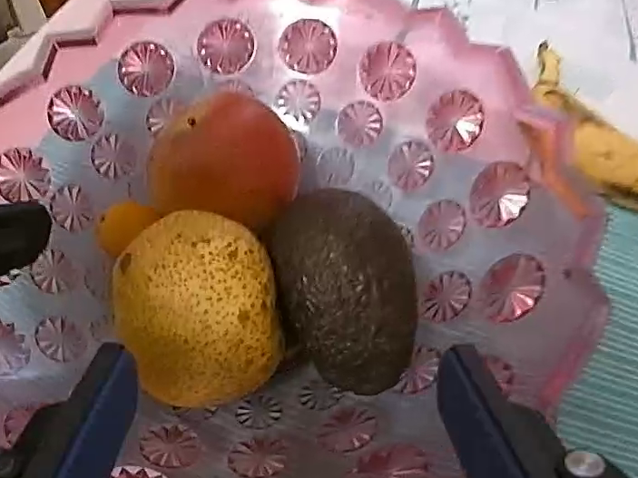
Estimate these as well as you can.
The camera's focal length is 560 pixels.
> Turn this photo 90° to the right: does the red apple end up above or below the dark avocado?
A) above B) below
A) above
> If a person has spotted the yellow pear, is looking rightward in the picture the right advice for finding the dark avocado?
A) yes B) no
A) yes
> Is there more horizontal room between the yellow pear and the right edge of the photo than between it and the left edge?
A) yes B) no
A) yes
